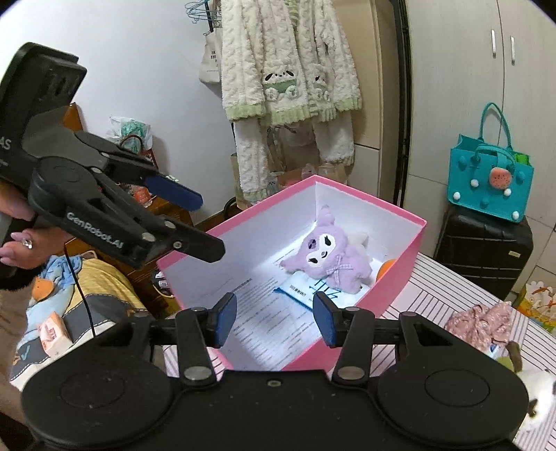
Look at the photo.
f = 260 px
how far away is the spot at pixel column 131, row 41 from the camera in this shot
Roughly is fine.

811 millimetres

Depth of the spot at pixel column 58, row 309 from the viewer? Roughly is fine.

640 millimetres

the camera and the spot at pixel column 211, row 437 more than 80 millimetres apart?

No

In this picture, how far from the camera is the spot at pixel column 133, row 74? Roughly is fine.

913 millimetres

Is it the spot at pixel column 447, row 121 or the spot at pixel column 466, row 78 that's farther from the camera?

The spot at pixel column 447, row 121

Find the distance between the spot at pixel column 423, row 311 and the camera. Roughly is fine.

311 millimetres

